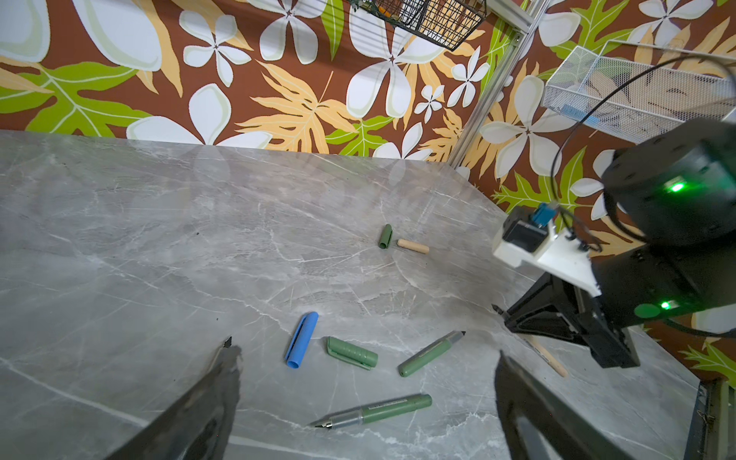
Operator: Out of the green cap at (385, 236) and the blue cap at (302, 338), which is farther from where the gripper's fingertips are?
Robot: green cap
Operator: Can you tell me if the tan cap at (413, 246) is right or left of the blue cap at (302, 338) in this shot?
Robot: right
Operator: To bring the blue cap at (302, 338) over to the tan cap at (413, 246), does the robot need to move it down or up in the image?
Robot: up
